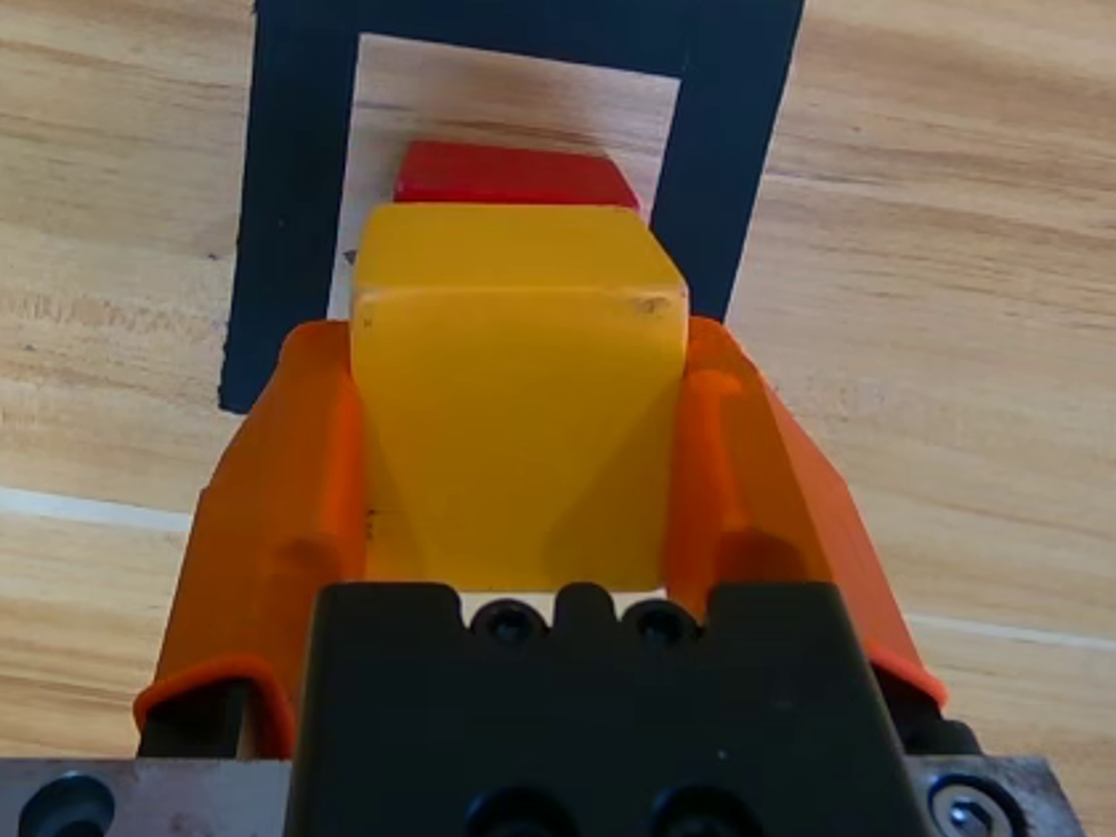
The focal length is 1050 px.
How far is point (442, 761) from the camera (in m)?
0.069
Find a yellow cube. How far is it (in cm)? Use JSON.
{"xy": [516, 397], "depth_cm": 13.0}
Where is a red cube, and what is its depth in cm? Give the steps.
Pixel: (516, 179)
Edges: (398, 170), (631, 188)
Span in the image = √((631 - 398)² + (188 - 170)²) = 234 px
Real span ≈ 4.2 cm
Depth = focal length · real span / span in the image = 1050 · 4.2 / 234 = 18.8 cm
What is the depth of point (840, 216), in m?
0.210
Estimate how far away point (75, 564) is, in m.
0.236
